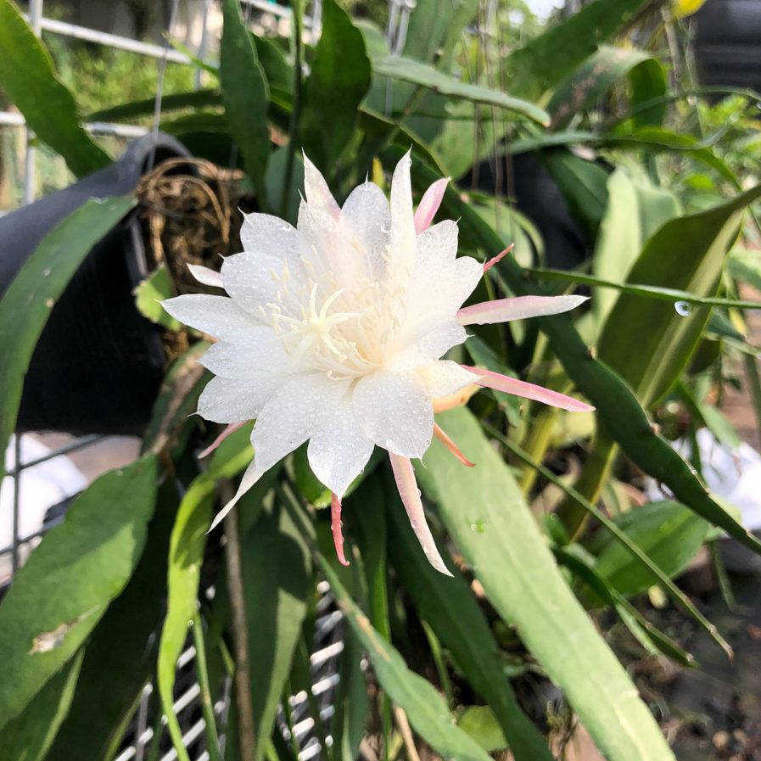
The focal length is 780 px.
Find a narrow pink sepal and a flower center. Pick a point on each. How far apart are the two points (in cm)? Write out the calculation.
Narrow pink sepal: pixel (528, 390), depth ≈ 26.1 cm
Flower center: pixel (335, 322), depth ≈ 25.7 cm
Gap in the image plane ≈ 6.9 cm
Depth gap = 26.1 − 25.7 = 0.4 cm
Straight-line distance = √(gap in the image plane² + depth gap²) = √(6.9² + 0.4²) = 6.9 cm
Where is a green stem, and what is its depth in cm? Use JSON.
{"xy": [618, 537], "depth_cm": 36.9}
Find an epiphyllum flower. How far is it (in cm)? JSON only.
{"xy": [350, 334], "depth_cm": 27.9}
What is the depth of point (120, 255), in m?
0.40
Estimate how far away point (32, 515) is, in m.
0.51
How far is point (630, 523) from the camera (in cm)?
51.5
